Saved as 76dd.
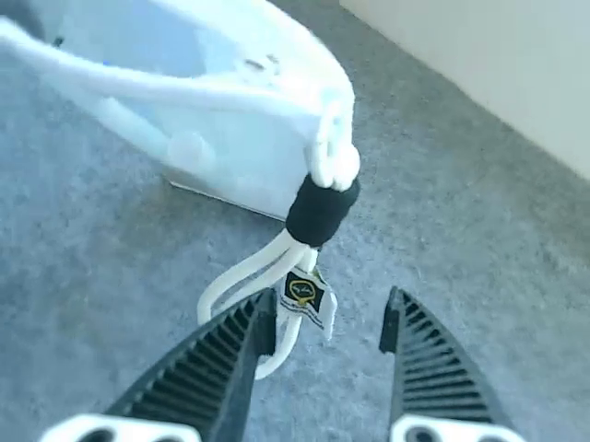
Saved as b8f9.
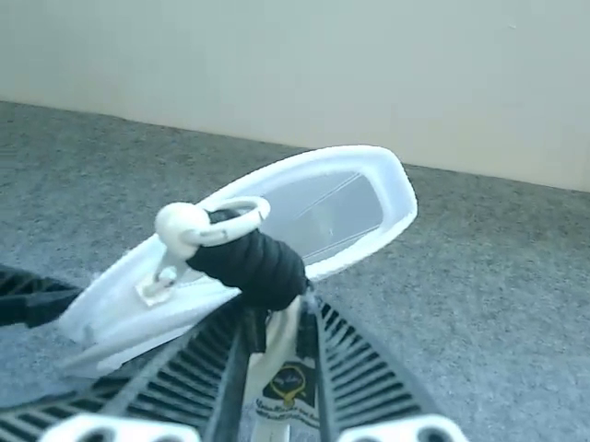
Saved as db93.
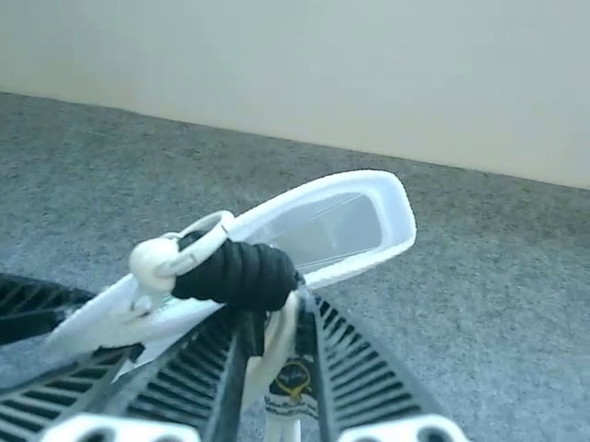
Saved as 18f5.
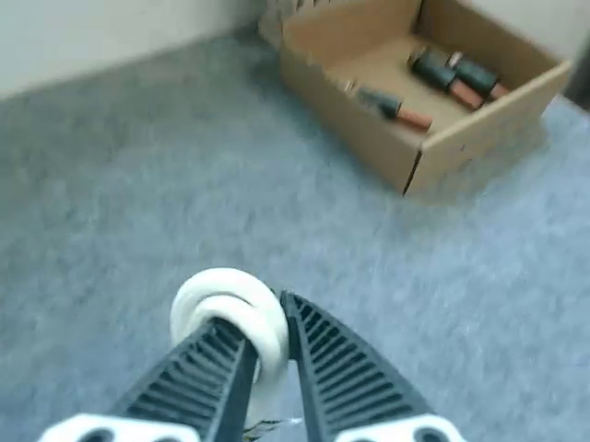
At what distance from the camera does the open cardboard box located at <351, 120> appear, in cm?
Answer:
Depth: 31.3 centimetres.
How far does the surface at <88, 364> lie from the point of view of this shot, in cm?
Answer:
Roughly 22.1 centimetres.
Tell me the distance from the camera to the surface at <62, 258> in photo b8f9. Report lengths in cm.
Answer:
Roughly 35.0 centimetres from the viewpoint.
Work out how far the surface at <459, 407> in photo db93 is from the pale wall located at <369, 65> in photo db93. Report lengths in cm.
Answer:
My estimate is 33.5 centimetres.
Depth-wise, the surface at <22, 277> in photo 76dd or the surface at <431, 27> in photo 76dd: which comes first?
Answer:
It looks like the surface at <22, 277> in photo 76dd is nearer.
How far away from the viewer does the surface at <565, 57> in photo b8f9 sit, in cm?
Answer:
39.6 centimetres, roughly.
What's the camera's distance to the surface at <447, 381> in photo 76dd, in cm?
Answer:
The camera is 8.7 centimetres from the surface at <447, 381> in photo 76dd.
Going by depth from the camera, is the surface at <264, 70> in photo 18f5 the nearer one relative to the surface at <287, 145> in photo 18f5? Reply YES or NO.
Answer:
NO
